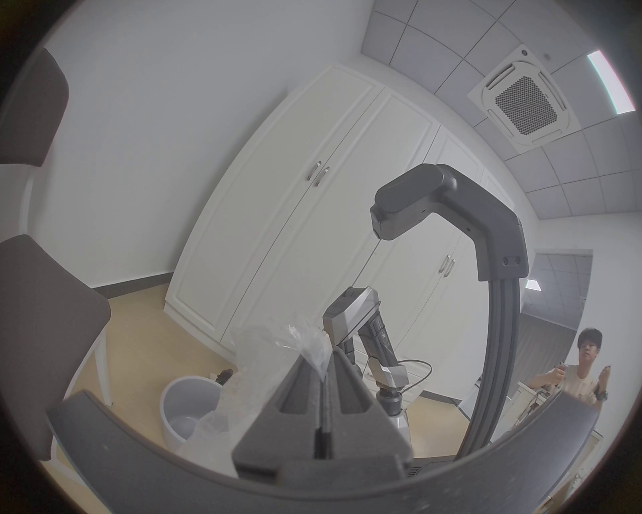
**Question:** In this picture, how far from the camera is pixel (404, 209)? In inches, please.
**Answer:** 6.8 in

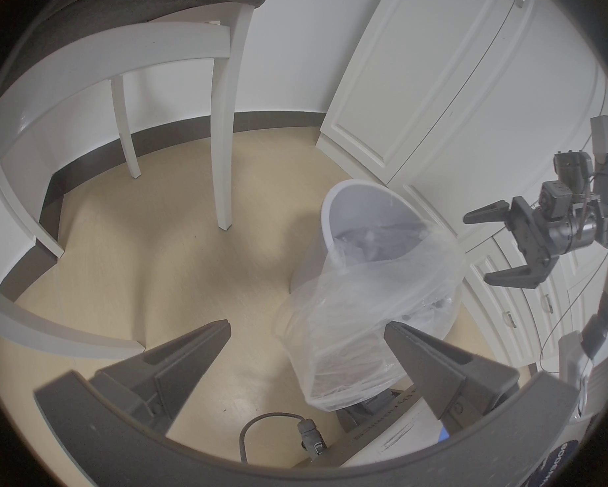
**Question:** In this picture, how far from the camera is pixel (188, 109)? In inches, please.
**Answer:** 16.9 in

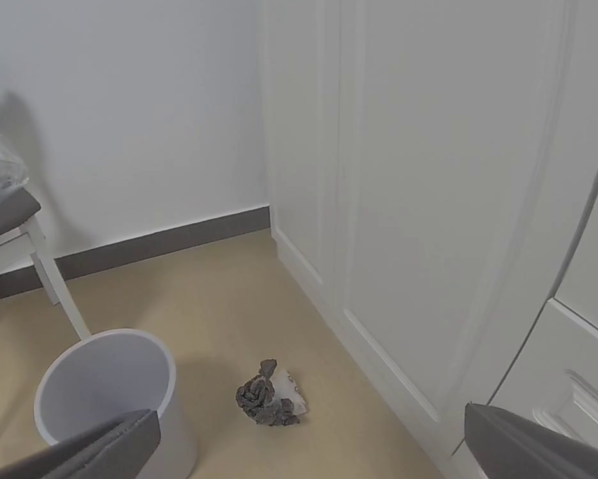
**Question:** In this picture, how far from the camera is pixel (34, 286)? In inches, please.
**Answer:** 38.2 in

